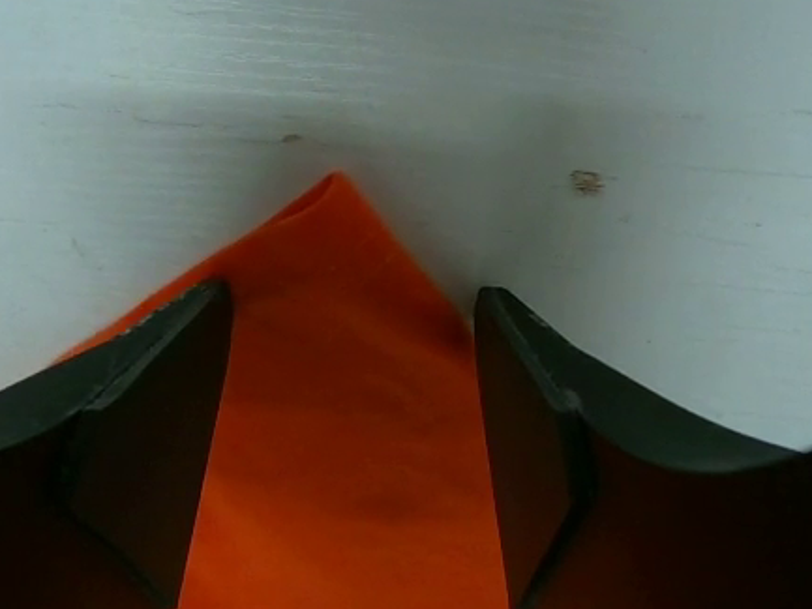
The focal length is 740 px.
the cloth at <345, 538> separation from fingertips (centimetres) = 6
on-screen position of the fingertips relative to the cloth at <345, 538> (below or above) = above
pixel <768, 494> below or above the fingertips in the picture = below
